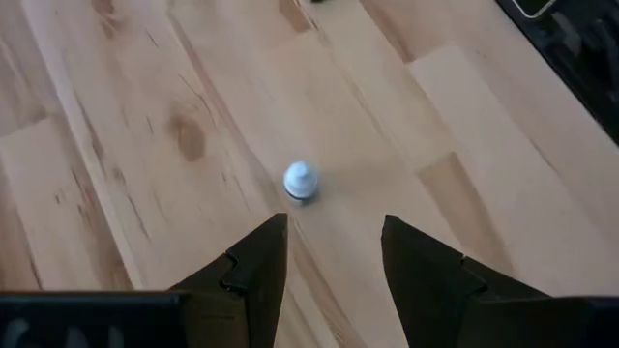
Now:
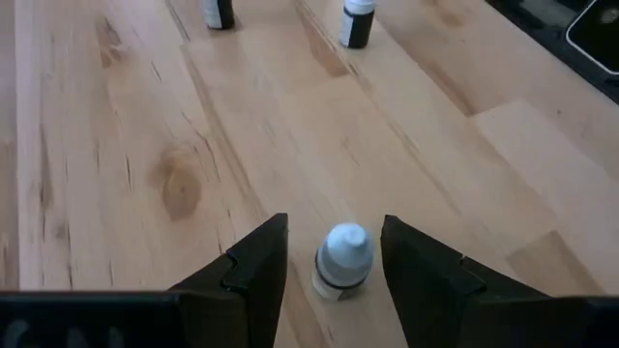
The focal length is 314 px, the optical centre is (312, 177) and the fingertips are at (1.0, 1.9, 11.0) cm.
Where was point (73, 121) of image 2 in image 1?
[98, 90]
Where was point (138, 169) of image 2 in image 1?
[157, 124]
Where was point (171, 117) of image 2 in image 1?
[172, 80]
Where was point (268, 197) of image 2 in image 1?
[254, 141]
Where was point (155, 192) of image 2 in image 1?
[173, 141]
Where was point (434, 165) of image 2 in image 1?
[375, 108]
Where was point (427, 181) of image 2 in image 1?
[368, 121]
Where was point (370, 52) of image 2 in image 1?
[330, 5]
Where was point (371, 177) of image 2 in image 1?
[327, 121]
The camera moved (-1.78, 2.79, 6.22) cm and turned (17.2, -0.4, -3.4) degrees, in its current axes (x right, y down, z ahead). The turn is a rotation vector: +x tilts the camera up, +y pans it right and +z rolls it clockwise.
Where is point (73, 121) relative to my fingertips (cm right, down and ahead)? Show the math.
In image 1: (98, 90)
Lens distortion: small
Without the rotation = (98, 90) rotated by (-17.2, 0.4, 3.4) degrees = (112, 175)
Parallax in y = 175 − 121 = 54 px
Pixels from centre = 175 − 177 = -2 px
Depth = (focal length × move down − pixels from centre × move ahead) ÷ parallax = (314 × 2.79 − (-2) × 6.22) ÷ 54 = (876.06 − (-12.44)) ÷ 54 = 888.5 ÷ 54 = 16.5 cm
Right of the camera = (x − centre x) × depth ÷ focal length = (73 − 312) × 16.5 ÷ 314 = -12.6 cm
Down from the camera = (y − centre y) × depth ÷ focal length = (121 − 177) × 16.5 ÷ 314 = -2.9 cm
Offset = (right, down, depth) − fingertips = (-12.6, -2.9, 16.5) − (1.0, 1.9, 11.0) = (-13.6, -4.8, 5.5) cm
Is that point where the fingertips would close? no
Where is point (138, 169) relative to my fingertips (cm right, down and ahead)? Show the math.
In image 1: (157, 124)
Lens distortion: small
Without the rotation = (157, 124) rotated by (-17.2, 0.4, 3.4) degrees = (162, 210)
Parallax in y = 210 − 169 = 41 px
Pixels from centre = 210 − 177 = 33 px
Depth = (focal length × move down − pixels from centre × move ahead) ÷ parallax = (314 × 2.79 − 33 × 6.22) ÷ 41 = (876.06 − 205.26) ÷ 41 = 670.8 ÷ 41 = 16.4 cm
Right of the camera = (x − centre x) × depth ÷ focal length = (138 − 312) × 16.4 ÷ 314 = -9.1 cm
Down from the camera = (y − centre y) × depth ÷ focal length = (169 − 177) × 16.4 ÷ 314 = -0.4 cm
Offset = (right, down, depth) − fingertips = (-9.1, -0.4, 16.4) − (1.0, 1.9, 11.0) = (-10.1, -2.3, 5.4) cm
Is that point where the fingertips would close? no
